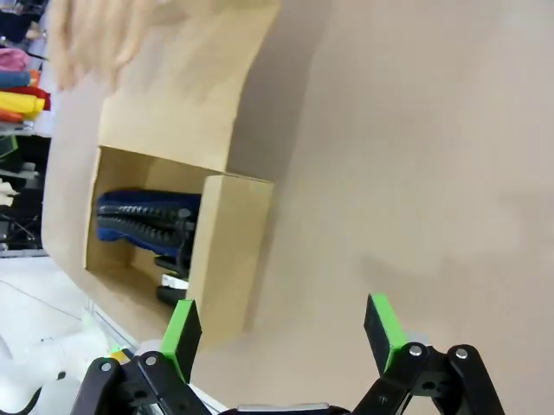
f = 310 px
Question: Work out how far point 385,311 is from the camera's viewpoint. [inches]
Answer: Looks like 4.7 inches.

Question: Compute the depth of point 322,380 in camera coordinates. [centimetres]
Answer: 30.4 centimetres from the camera.

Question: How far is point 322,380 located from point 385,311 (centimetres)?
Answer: I get 23.3 centimetres.

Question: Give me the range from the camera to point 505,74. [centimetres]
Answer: 21.4 centimetres, roughly.

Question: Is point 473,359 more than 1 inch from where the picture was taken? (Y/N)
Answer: Y.

